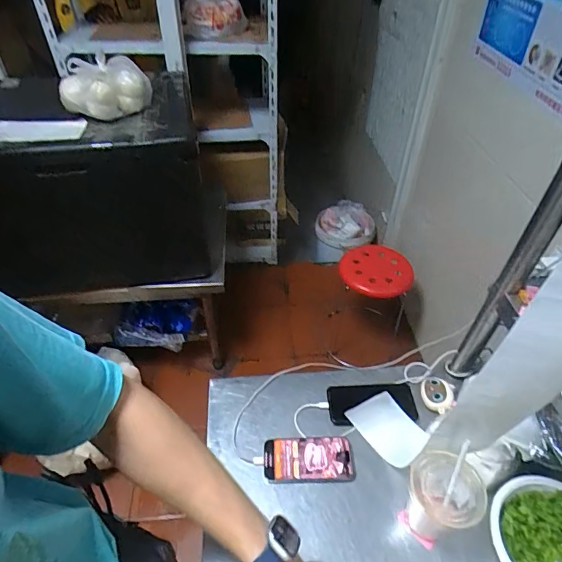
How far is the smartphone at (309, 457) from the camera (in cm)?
68.8
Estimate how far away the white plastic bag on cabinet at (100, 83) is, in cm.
106.5
